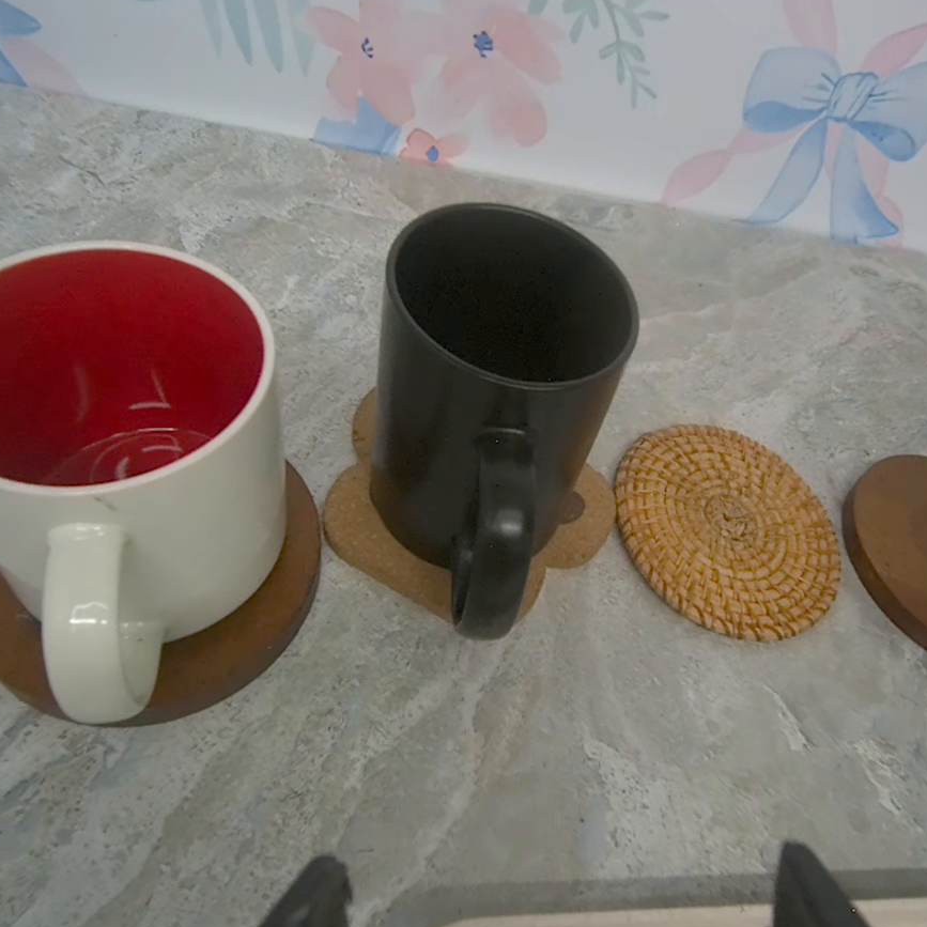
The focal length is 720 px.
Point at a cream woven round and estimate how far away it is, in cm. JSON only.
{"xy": [731, 544], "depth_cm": 31.3}
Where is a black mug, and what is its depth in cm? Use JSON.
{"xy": [511, 304], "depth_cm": 26.9}
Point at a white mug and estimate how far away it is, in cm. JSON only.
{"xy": [83, 370], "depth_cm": 21.9}
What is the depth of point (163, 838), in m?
0.207
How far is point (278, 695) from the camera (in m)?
0.237
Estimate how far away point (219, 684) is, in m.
0.225
